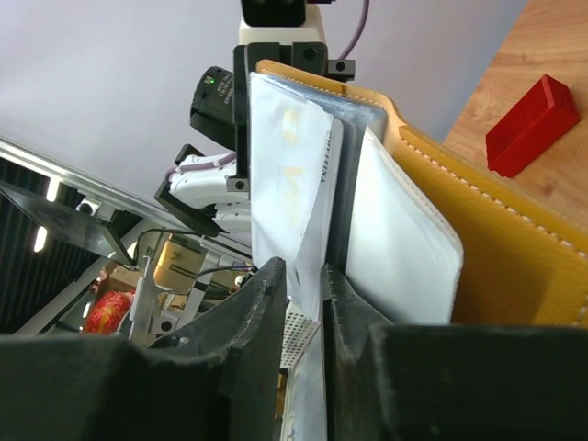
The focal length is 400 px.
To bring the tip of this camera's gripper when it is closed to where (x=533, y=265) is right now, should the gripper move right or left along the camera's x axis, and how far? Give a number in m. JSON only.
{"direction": "right", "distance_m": 0.050}

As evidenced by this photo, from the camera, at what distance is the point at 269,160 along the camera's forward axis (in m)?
0.149

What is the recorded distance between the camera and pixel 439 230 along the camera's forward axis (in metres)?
0.084

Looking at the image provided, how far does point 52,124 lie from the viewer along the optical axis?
0.823m

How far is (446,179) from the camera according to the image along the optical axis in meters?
0.099

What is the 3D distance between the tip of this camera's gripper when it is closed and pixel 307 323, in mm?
815

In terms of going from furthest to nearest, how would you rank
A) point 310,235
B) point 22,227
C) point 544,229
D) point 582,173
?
point 22,227, point 582,173, point 310,235, point 544,229

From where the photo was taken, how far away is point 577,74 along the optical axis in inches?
16.06

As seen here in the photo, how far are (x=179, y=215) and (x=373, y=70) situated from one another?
1.431 ft

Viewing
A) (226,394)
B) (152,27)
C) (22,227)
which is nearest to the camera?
(226,394)

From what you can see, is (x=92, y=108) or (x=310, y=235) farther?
(x=92, y=108)

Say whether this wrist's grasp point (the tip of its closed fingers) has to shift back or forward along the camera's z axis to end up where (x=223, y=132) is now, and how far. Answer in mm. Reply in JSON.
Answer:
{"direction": "forward", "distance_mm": 197}

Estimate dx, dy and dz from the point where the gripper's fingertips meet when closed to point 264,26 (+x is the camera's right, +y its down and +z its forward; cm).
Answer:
(-2.3, -14.6, 11.2)

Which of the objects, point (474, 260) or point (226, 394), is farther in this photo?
point (474, 260)

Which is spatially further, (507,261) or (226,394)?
(507,261)

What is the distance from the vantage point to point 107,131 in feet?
2.681

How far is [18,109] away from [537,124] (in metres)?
0.919

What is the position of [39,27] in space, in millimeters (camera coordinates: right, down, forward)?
(-472, -361, 756)

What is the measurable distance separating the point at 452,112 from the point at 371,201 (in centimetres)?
71.1

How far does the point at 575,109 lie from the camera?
381mm

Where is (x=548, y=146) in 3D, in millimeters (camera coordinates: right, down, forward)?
(271, -79, 401)

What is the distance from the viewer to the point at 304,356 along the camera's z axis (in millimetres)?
954

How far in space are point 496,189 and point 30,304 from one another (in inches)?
201.95

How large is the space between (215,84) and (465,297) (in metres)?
0.288

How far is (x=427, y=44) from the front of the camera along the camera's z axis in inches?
27.32

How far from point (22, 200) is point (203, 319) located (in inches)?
32.25

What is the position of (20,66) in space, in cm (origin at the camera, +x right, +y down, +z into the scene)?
(-52.7, -29.8, 78.6)
